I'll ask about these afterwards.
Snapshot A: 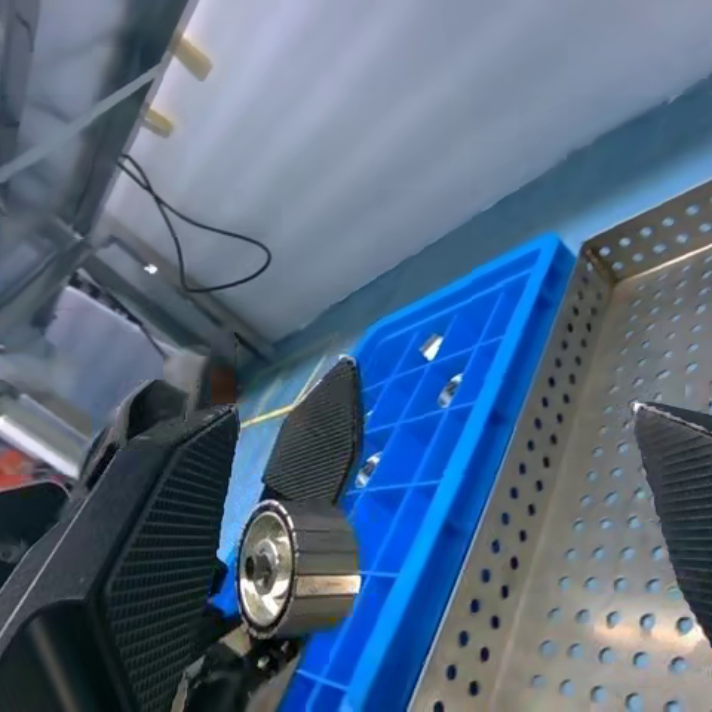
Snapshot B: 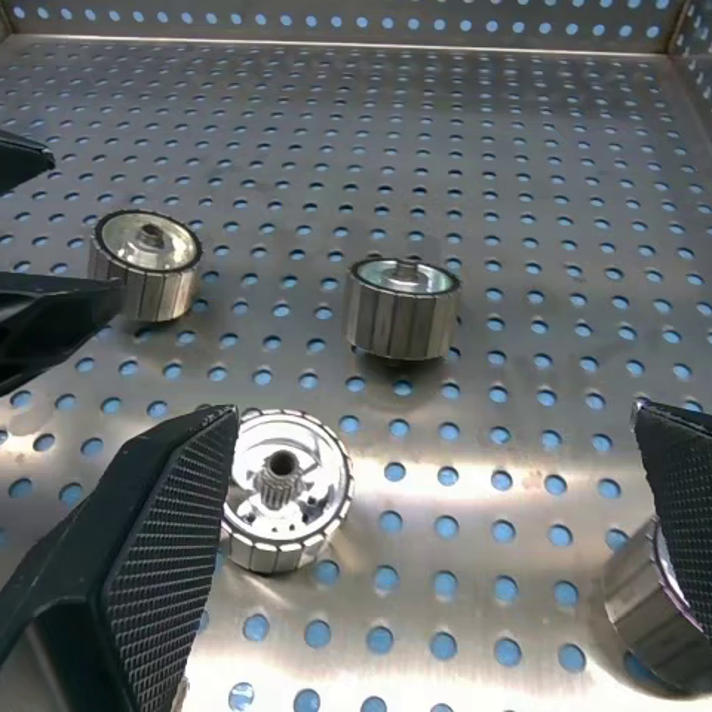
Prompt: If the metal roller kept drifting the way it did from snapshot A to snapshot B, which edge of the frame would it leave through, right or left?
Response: left

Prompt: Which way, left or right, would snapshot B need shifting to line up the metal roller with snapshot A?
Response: right

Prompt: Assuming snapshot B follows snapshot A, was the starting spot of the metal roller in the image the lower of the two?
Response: yes

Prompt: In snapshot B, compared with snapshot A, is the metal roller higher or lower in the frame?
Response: higher

